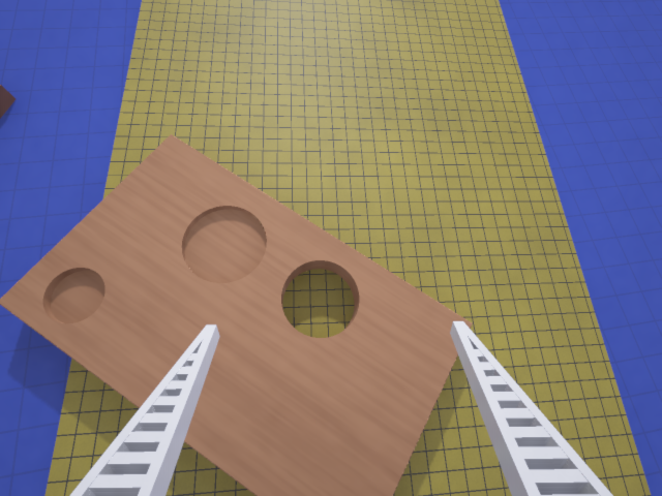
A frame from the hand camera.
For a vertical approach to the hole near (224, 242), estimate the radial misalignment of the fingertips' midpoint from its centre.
0.069 meters
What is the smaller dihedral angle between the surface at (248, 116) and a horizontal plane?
0°
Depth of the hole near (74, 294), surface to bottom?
0.005 meters
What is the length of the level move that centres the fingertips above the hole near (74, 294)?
0.117 meters
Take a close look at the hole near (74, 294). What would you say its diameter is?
0.026 meters
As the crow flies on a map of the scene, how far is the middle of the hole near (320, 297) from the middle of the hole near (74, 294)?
0.114 meters
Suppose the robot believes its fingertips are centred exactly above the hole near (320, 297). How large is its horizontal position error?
0.020 meters
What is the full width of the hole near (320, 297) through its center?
0.038 meters
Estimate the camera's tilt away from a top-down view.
20°
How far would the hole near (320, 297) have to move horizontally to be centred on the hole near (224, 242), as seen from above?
0.056 meters
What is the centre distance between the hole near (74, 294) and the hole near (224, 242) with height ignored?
0.070 meters
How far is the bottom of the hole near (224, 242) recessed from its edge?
0.004 meters
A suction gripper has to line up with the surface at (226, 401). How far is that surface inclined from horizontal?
0°
